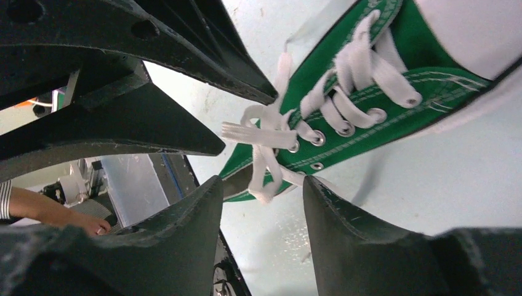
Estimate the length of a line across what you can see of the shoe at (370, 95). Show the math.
True size: about 8.1 cm
Edge pixels: (339, 18), (389, 142)
Size in the image = sqrt((389 - 339)^2 + (142 - 18)^2) = 134 px
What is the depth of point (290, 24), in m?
0.222
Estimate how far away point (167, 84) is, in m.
0.402
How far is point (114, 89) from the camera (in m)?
0.157
